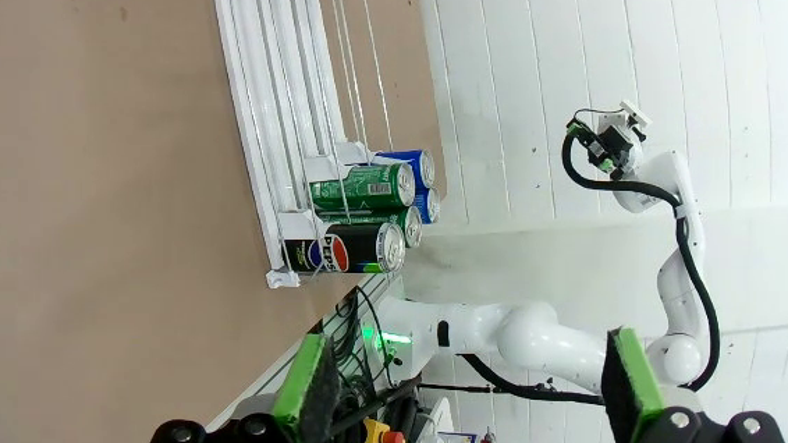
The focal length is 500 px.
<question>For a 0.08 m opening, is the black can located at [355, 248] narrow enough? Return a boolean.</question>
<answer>true</answer>
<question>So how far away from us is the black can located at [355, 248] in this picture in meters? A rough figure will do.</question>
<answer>0.53 m</answer>
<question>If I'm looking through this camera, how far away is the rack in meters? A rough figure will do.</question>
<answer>0.58 m</answer>
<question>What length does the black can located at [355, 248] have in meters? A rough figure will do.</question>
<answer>0.14 m</answer>
